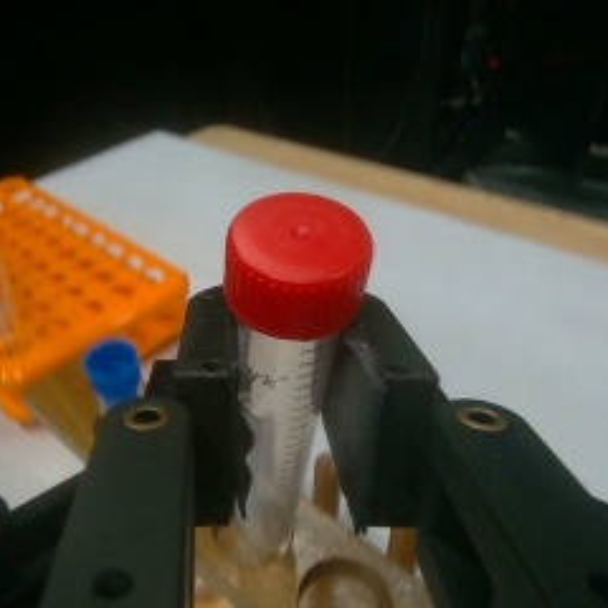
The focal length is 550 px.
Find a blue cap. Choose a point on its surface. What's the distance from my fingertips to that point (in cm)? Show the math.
Where the fingertips would meet: at (270, 335), depth ≈ 11.2 cm
Blue cap: at (110, 361), depth ≈ 16.2 cm
Ahead = object depth - fingertip depth = 16.2 - 11.2 = 5.0 cm
Right of the fingertips ≈ -4.3 cm
Down from the fingertips ≈ 1.0 cm
Total distance = sqrt(ahead^2 + right^2 + down^2) = sqrt(5.0^2 + (-4.3)^2 + 1.0^2) = 6.7 cm
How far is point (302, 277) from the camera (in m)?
0.066
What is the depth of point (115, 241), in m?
0.370
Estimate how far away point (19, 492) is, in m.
0.273
